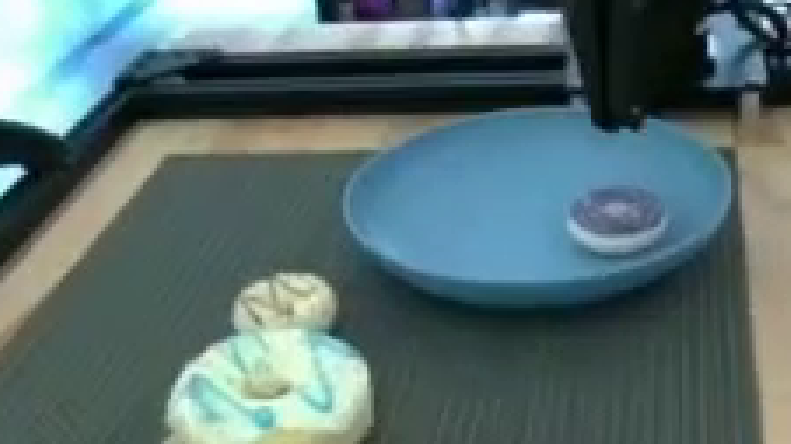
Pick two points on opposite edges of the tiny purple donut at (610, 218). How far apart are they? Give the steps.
True size ~ 5.3 cm
Edge pixels: (568, 222), (670, 222)
Size in the image = 670 - 568 = 102 px
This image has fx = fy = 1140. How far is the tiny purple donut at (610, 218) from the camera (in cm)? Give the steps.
Distance from the camera = focal length * true size / size in the image = 1140 * 5.3 / 102 = 59.2 cm
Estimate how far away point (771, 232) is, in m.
0.603
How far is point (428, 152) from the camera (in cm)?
66.3
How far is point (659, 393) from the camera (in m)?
0.490
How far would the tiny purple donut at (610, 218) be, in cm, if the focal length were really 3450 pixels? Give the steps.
Distance from the camera = focal length * true size / size in the image = 3450 * 5.3 / 102 = 179.3 cm
